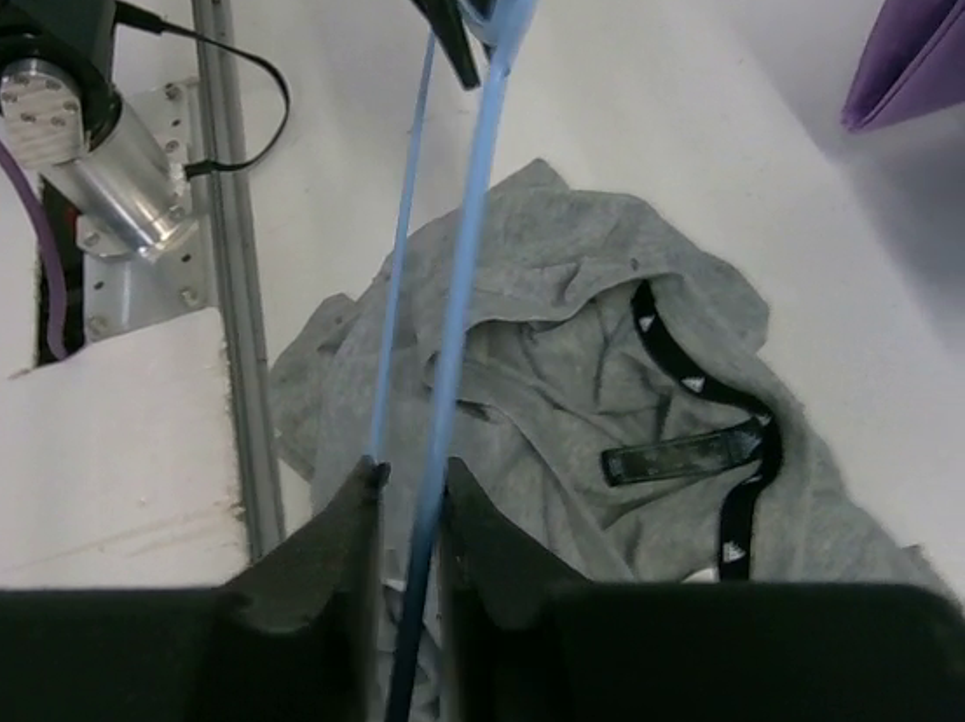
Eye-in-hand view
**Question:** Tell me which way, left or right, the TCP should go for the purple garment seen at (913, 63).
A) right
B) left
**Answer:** A

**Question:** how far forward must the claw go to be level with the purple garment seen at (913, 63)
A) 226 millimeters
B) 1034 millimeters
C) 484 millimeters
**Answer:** A

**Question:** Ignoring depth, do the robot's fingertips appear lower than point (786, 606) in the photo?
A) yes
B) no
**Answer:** B

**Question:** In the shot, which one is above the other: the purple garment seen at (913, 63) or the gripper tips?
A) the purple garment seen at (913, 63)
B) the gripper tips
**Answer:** A

